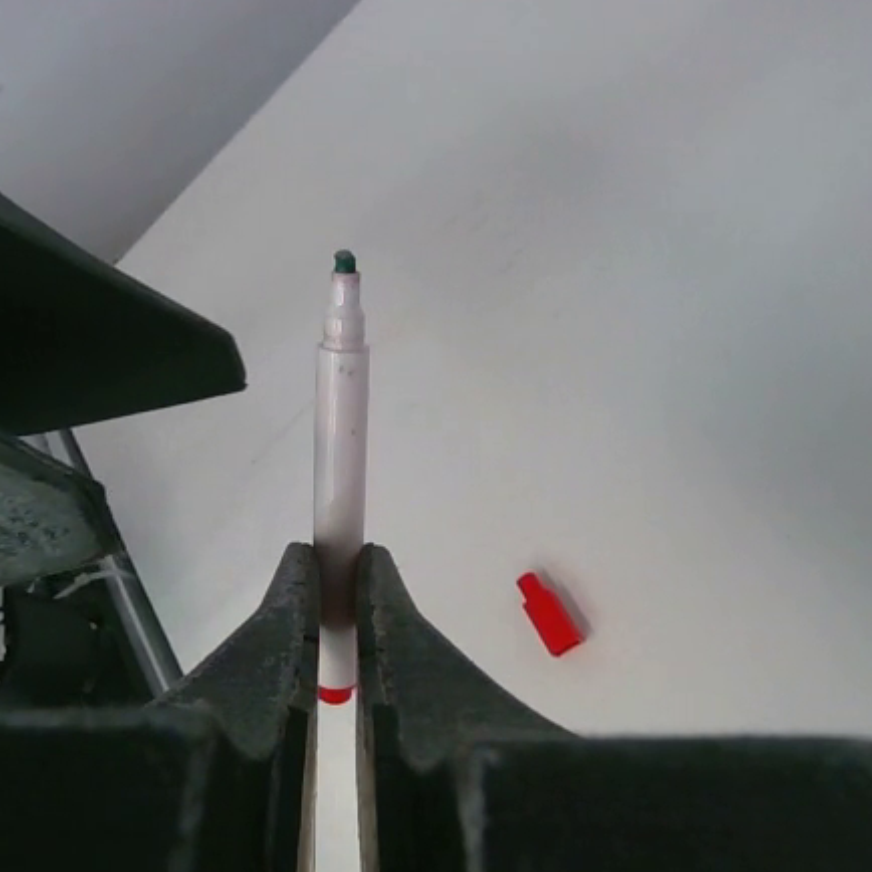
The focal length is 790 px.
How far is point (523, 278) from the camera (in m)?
0.378
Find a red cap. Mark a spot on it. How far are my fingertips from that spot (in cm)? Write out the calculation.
Where the fingertips would meet: at (342, 557), depth ≈ 14.9 cm
Red cap: at (543, 607), depth ≈ 31.1 cm
Ahead = object depth - fingertip depth = 31.1 - 14.9 = 16.2 cm
Right of the fingertips ≈ 7.8 cm
Down from the fingertips ≈ 3.8 cm
Straight-line distance = sqrt(ahead^2 + right^2 + down^2) = sqrt(16.2^2 + 7.8^2 + 3.8^2) = 18.4 cm
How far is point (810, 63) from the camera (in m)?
0.338
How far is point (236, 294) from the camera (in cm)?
48.0
